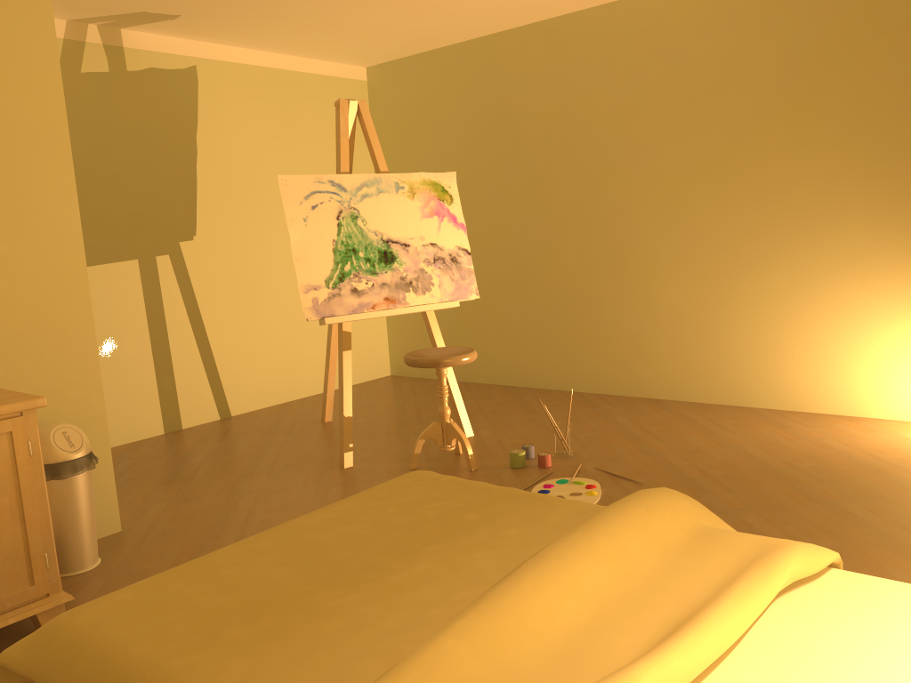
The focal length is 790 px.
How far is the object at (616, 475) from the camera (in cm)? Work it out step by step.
Opposite edges: (595, 467), (643, 484)
Physical size ≈ 22.3 cm
Size in pixels = sqrt((643 - 595)^2 + (484 - 467)^2) = 51 px
Depth = focal length * physical size / size in pixels = 790 * 22.3 / 51 = 345.4 cm
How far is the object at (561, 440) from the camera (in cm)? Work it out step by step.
Opposite edges: (556, 424), (558, 456)
Physical size ≈ 15.7 cm
Size in pixels = sqrt((558 - 556)^2 + (456 - 424)^2) = 32 px
Depth = focal length * physical size / size in pixels = 790 * 15.7 / 32 = 387.6 cm
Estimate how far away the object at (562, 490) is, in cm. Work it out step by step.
Opposite edges: (534, 486), (600, 496)
Physical size ≈ 28.3 cm
Size in pixels = sqrt((600 - 534)^2 + (496 - 486)^2) = 67 px
Depth = focal length * physical size / size in pixels = 790 * 28.3 / 67 = 333.7 cm
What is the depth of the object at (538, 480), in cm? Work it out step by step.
Opposite edges: (524, 490), (552, 472)
Physical size ≈ 14.5 cm
Size in pixels = sqrt((552 - 524)^2 + (490 - 472)^2) = 33 px
Depth = focal length * physical size / size in pixels = 790 * 14.5 / 33 = 347.1 cm
